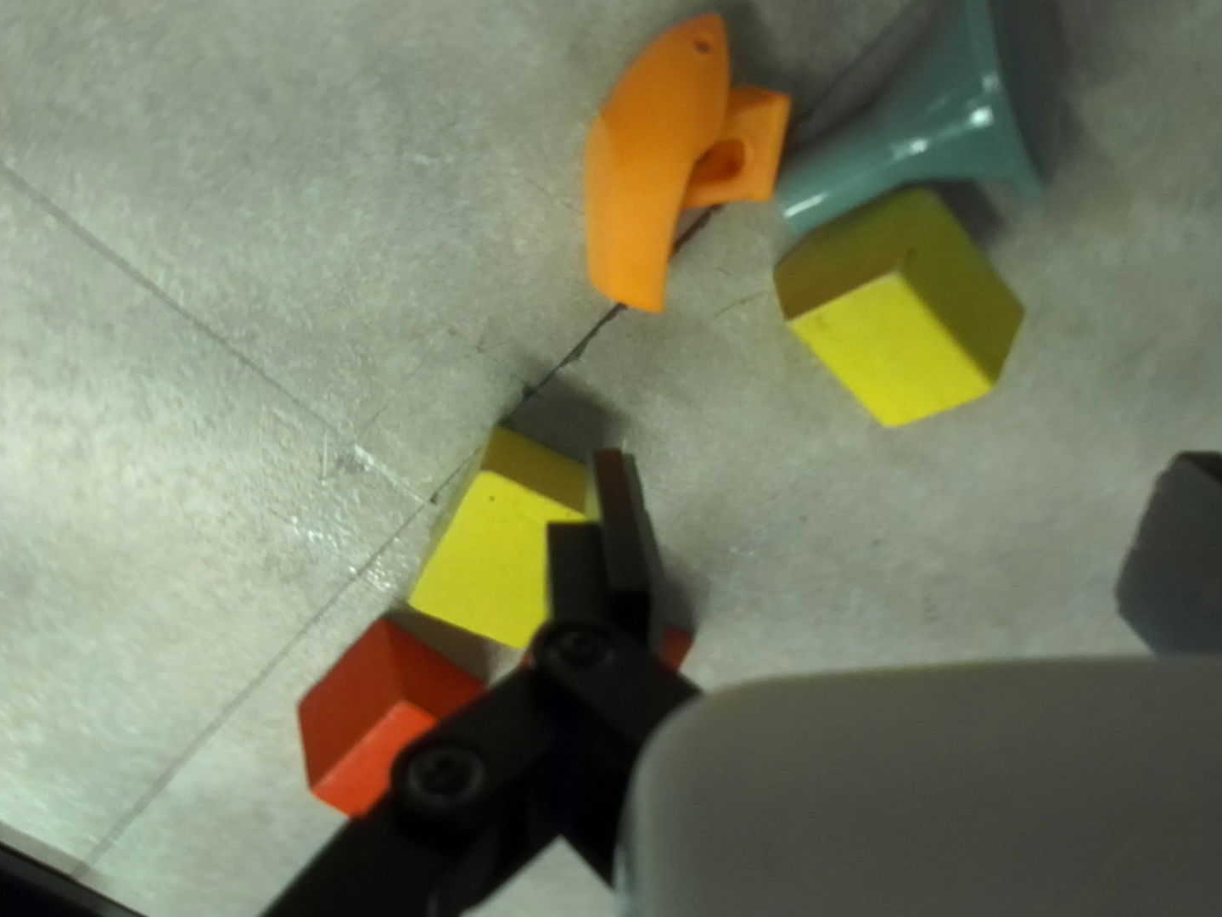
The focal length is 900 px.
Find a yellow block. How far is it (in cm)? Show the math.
Pixel: (903, 310)
Edge pixels: (833, 220), (971, 399)
Apparent size = sqrt((971 - 833)^2 + (399 - 220)^2) = 226 px
True size ≈ 5.1 cm
Depth = focal length * true size / apparent size = 900 * 5.1 / 226 = 20.3 cm
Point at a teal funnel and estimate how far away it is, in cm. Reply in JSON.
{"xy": [960, 119], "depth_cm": 17.9}
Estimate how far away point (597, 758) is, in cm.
9.9
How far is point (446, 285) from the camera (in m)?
0.217
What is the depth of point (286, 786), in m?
0.273
